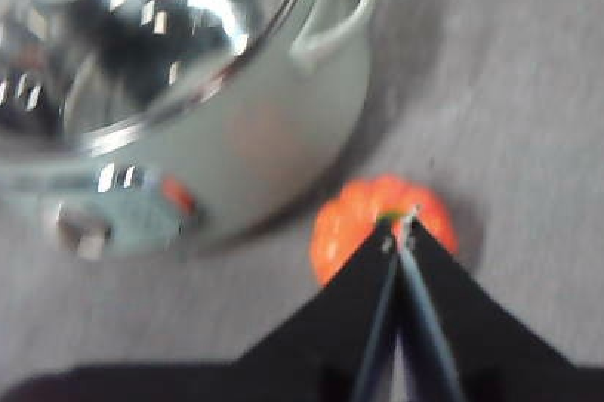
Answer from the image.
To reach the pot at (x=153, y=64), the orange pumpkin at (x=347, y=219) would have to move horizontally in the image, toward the left.
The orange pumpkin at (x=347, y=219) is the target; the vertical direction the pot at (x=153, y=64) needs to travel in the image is down.
